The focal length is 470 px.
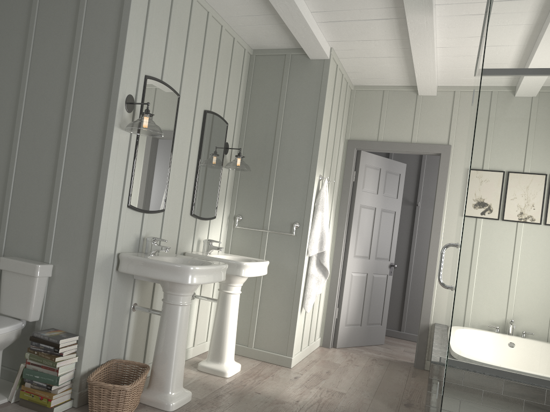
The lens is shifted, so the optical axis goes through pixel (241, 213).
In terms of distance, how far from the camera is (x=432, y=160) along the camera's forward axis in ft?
19.4

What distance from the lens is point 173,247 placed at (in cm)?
353

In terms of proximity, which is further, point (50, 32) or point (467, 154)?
point (50, 32)

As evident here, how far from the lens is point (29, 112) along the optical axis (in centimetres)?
304

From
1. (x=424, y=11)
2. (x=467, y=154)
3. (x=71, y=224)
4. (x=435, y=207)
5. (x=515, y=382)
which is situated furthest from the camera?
(x=435, y=207)

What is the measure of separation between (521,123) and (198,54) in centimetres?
235

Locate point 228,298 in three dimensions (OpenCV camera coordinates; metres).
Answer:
(-0.11, 0.66, 3.68)

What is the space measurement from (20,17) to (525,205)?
313 cm

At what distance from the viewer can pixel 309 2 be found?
335cm

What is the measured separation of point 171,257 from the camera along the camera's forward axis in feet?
10.5

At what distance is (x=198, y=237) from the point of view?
3.87 m

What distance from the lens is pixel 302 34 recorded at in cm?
367

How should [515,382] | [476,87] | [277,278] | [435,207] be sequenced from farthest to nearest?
[435,207] > [277,278] > [476,87] > [515,382]

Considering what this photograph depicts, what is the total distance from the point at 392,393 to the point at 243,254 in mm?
1671

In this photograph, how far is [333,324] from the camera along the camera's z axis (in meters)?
4.96

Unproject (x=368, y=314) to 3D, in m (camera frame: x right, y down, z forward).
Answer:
(1.40, 1.12, 5.26)

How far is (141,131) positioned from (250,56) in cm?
190

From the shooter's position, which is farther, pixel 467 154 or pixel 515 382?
pixel 467 154

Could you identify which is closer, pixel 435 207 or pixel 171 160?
pixel 171 160

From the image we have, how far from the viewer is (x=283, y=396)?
3362mm

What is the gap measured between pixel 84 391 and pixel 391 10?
319 centimetres

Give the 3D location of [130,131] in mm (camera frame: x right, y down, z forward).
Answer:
(-674, -498, 2870)

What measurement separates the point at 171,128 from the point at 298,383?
2.16m
